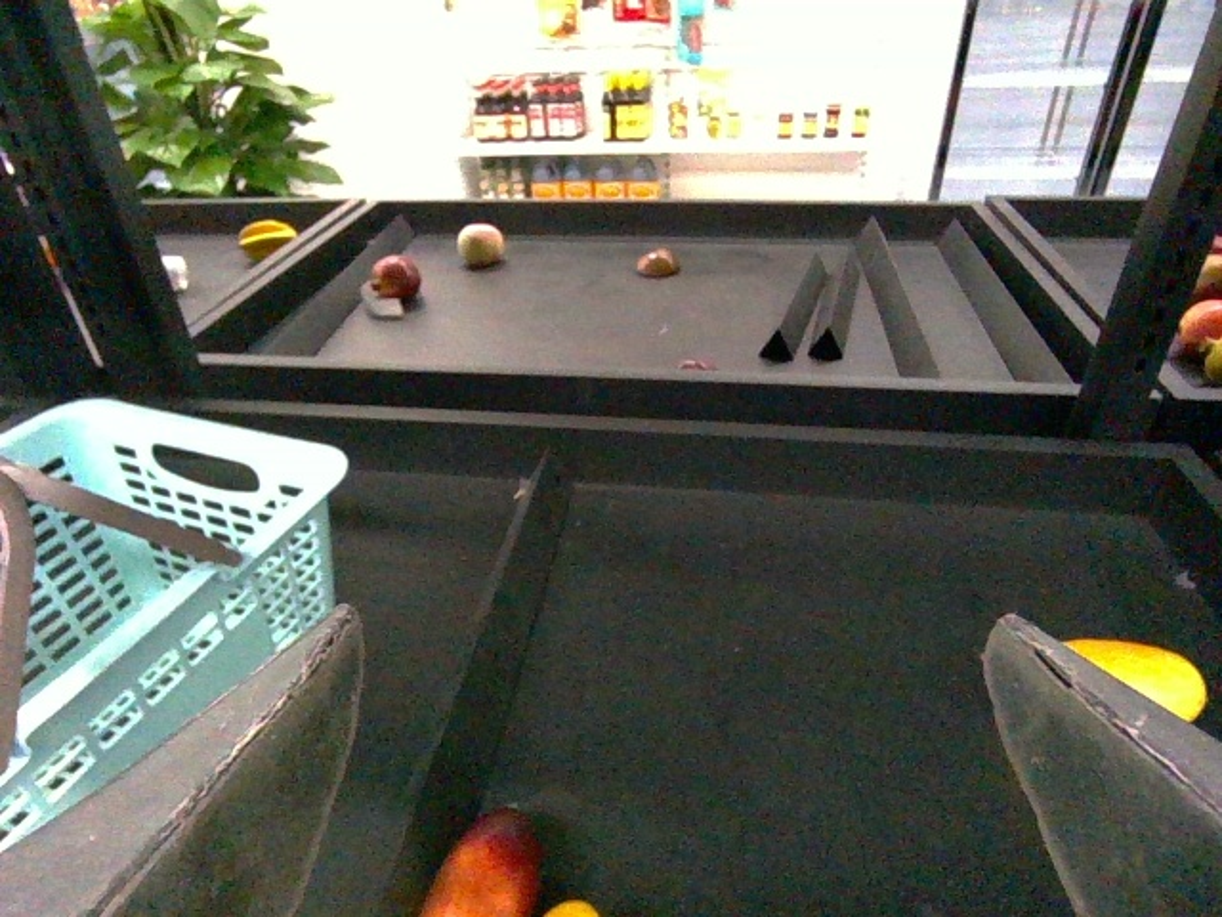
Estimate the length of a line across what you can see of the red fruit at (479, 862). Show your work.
Real size ≈ 5.7 cm
Endpoints: (443, 862), (539, 862)
Size in the image = 539 − 443 = 96 px
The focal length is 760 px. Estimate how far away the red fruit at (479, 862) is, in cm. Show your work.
Depth = focal length × real size / size in the image = 760 × 5.7 / 96 = 45.1 cm
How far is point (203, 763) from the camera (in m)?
0.069
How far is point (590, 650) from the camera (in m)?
0.646
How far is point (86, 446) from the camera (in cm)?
62.2
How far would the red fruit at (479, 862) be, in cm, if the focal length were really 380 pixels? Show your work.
Depth = focal length × real size / size in the image = 380 × 5.7 / 96 = 22.6 cm
